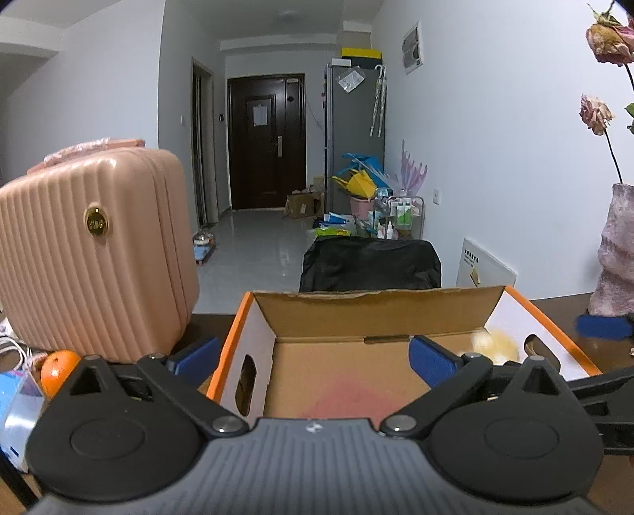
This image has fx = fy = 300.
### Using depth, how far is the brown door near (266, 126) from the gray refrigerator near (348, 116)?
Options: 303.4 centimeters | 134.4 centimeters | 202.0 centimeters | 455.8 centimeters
202.0 centimeters

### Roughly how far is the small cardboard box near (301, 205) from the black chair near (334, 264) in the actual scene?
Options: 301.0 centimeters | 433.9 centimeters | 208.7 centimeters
301.0 centimeters

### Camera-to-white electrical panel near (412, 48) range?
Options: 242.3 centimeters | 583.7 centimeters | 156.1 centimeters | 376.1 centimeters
156.1 centimeters

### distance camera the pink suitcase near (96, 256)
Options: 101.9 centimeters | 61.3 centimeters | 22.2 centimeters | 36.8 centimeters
22.2 centimeters

